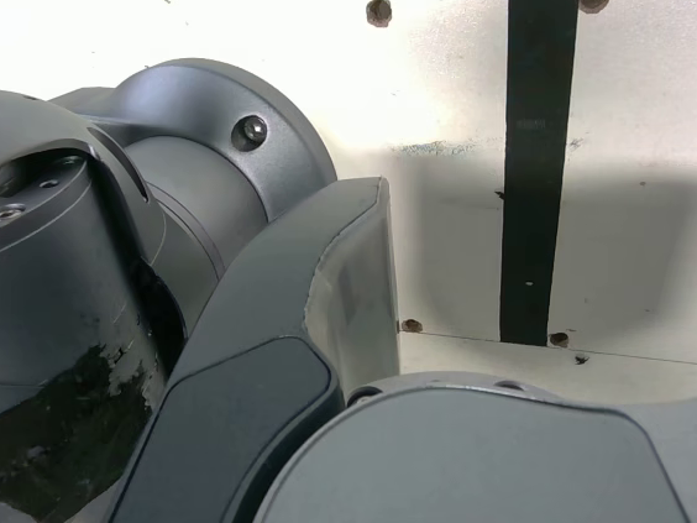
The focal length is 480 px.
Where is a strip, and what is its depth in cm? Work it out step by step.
Location: (536, 151)
Edges: (506, 147), (563, 153)
Size in pixels = sqrt((563 - 506)^2 + (153 - 147)^2) = 57 px
Actual size: about 1.9 cm
Distance from the camera = focal length * actual size / size in pixels = 480 * 1.9 / 57 = 16.0 cm
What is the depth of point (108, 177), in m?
0.106
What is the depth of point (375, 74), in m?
0.165
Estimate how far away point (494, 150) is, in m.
0.169
